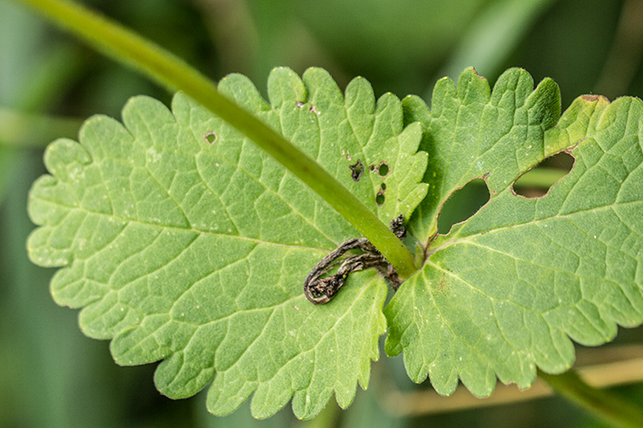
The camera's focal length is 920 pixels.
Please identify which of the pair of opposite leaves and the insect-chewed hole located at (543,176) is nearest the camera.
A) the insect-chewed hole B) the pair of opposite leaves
B
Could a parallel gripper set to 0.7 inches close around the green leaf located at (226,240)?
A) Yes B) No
B
